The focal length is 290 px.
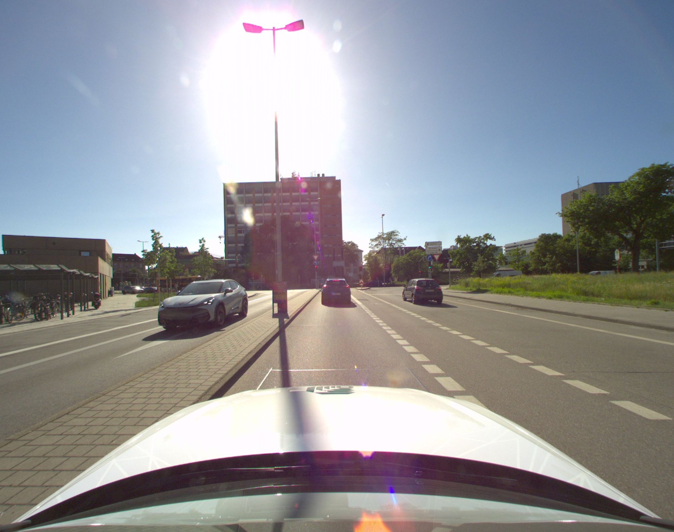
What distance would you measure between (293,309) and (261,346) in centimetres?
680

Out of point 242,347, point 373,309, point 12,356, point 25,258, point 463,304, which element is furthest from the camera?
point 25,258

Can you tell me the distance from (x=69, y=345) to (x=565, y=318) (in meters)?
16.0

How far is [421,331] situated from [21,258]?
1420 inches

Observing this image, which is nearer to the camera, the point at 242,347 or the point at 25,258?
the point at 242,347

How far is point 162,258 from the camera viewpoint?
22.7m

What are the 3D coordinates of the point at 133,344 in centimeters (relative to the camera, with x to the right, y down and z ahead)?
(-515, 197, 698)

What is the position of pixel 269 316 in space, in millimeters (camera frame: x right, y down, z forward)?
(-2520, 1858, 10444)

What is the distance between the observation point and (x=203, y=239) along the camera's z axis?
29.1 m

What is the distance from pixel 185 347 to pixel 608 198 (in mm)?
39090

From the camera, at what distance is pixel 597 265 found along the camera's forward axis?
7287 cm

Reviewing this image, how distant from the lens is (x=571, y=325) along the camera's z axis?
9298 millimetres

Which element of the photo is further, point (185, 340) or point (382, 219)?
point (382, 219)

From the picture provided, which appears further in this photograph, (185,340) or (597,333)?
(597,333)

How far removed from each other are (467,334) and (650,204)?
32.8 metres

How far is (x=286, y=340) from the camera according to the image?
707 cm

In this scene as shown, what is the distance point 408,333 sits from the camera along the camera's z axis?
8148 millimetres

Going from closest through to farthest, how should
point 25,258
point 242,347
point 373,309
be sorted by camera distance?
point 242,347 → point 373,309 → point 25,258

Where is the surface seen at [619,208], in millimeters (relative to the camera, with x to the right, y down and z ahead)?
(27325, -5432, 29210)

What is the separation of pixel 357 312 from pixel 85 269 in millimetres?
30497

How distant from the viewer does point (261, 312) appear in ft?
42.6

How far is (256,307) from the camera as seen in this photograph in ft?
51.4

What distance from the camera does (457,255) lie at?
2891 inches
